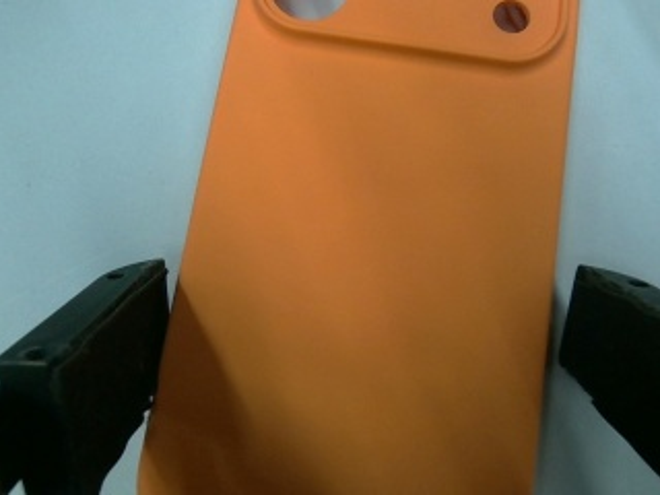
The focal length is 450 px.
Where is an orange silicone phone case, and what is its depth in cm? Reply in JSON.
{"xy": [353, 364], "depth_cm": 8.6}
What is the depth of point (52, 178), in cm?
10.7
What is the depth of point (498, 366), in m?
0.086
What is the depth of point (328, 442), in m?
0.085
